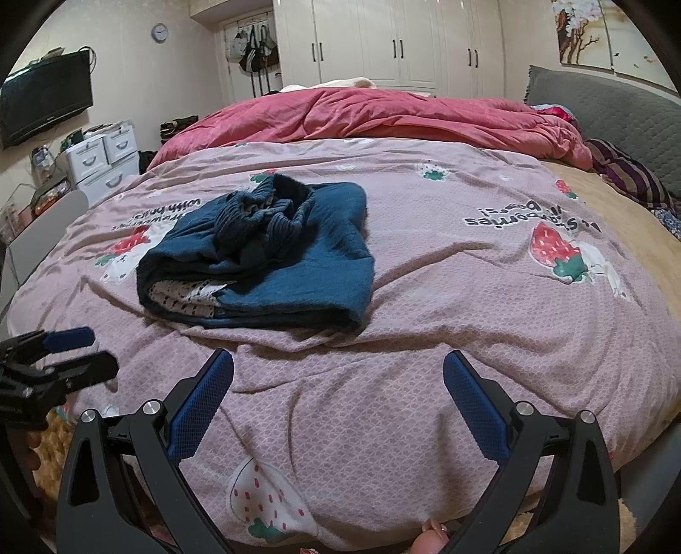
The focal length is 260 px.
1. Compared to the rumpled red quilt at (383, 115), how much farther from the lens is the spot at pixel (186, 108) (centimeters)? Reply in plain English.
Close to 124.5 centimetres.
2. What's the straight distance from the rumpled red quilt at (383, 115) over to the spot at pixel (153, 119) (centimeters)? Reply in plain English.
About 219.1 centimetres.
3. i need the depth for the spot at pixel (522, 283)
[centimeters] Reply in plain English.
Roughly 18.2 centimetres from the viewpoint.
